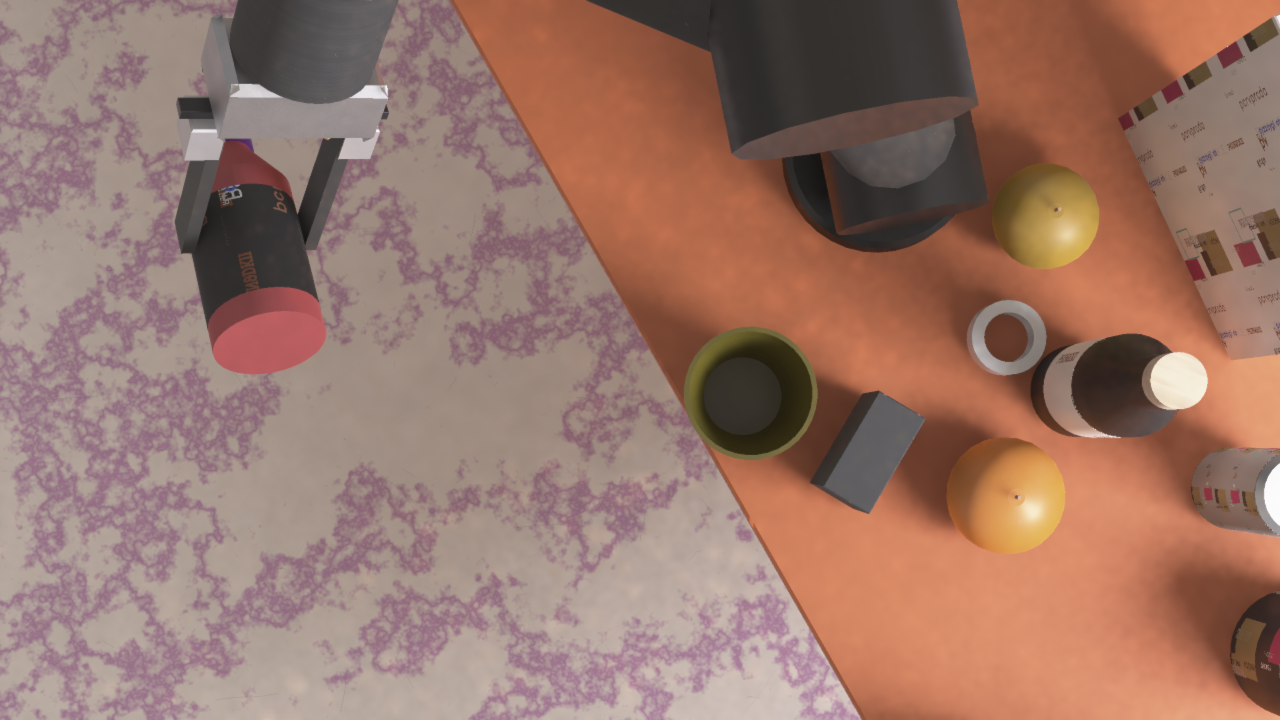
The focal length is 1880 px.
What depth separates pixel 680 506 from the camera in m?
2.121

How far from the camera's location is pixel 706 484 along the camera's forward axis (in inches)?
83.54

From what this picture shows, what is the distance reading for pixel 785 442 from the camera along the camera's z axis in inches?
44.68

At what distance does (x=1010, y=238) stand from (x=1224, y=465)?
0.192 m

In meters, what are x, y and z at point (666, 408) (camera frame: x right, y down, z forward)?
(0.030, 0.055, 2.125)

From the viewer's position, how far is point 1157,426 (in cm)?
107.2

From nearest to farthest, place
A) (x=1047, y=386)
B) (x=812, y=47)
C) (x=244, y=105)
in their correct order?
(x=812, y=47) → (x=244, y=105) → (x=1047, y=386)

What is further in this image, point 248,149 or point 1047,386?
point 1047,386

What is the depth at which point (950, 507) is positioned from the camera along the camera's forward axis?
1.179 metres

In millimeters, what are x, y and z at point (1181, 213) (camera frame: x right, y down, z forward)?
(342, -93, 1188)

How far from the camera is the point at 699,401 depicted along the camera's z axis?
3.895 feet

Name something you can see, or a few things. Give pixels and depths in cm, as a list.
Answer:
- cup (750,393): 121.6 cm
- box (867,450): 113.3 cm

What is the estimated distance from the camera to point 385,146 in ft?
7.009

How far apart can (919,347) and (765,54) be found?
584 millimetres

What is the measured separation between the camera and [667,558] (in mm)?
2118

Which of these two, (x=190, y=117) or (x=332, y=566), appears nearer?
(x=190, y=117)

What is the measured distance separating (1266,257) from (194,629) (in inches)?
54.86

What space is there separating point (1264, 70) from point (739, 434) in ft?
1.338
